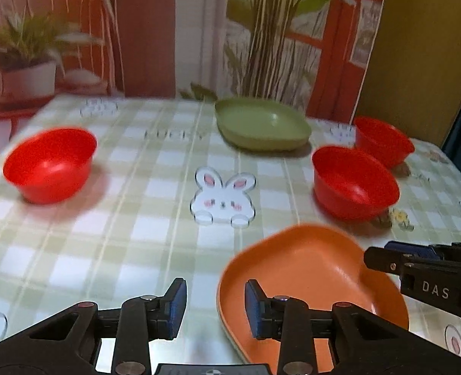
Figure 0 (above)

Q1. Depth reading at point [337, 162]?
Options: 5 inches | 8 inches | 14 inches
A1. 14 inches

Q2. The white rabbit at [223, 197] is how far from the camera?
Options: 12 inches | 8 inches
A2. 12 inches

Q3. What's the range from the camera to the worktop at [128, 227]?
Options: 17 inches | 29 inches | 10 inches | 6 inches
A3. 10 inches

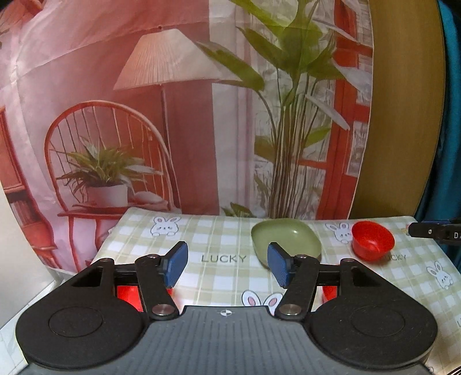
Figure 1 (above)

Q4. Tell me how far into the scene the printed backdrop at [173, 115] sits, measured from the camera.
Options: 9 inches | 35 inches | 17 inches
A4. 17 inches

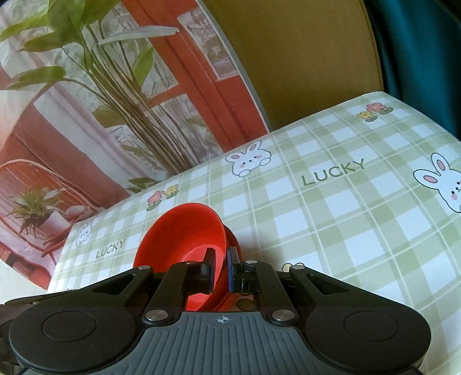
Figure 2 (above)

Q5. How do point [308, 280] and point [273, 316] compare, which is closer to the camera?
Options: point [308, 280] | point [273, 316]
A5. point [273, 316]

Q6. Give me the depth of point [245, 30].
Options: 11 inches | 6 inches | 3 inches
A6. 11 inches

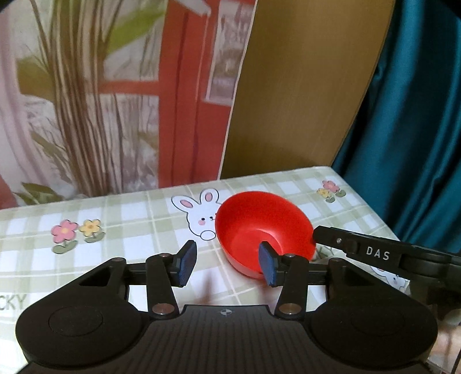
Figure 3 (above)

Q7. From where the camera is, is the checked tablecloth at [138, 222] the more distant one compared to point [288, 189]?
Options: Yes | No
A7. No

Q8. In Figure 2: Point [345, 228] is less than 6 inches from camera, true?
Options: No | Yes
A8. No

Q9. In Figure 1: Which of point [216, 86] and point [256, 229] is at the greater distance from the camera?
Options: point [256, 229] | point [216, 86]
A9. point [256, 229]

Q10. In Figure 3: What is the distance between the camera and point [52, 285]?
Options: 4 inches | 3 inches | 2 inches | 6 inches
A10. 6 inches

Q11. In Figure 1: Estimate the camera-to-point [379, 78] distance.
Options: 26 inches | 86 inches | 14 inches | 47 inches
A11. 14 inches

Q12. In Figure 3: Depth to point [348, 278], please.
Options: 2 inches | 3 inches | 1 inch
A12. 3 inches

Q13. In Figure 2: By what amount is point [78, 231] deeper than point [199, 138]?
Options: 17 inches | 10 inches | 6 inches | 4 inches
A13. 4 inches

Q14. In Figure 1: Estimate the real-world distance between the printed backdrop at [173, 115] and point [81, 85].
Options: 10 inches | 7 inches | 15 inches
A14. 10 inches

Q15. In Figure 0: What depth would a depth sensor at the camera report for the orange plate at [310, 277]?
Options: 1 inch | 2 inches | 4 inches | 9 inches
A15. 9 inches

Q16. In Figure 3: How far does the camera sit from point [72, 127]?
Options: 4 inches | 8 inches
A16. 8 inches

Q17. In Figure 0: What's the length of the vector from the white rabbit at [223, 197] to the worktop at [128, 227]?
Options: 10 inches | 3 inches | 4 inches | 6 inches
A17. 4 inches

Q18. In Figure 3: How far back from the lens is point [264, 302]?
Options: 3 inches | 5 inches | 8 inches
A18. 8 inches

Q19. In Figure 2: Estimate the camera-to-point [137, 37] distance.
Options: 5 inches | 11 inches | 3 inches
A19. 11 inches

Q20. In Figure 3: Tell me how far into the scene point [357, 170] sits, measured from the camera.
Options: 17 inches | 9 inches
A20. 17 inches

